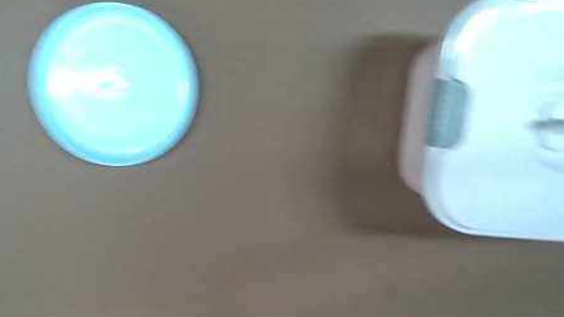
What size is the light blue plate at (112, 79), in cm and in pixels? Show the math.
Actual span ≈ 19.1 cm
Opposite edges: (29, 84), (197, 84)
Span in the image = 197 − 29 = 168 px
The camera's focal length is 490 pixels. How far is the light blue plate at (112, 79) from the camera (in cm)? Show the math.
Distance = focal length × actual span ÷ span in the image = 490 × 19.1 ÷ 168 = 55.7 cm
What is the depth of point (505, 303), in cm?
69.7
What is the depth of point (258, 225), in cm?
63.3
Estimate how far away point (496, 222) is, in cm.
50.3
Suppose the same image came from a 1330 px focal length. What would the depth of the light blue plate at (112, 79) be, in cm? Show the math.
Distance = focal length × actual span ÷ span in the image = 1330 × 19.1 ÷ 168 = 151.2 cm
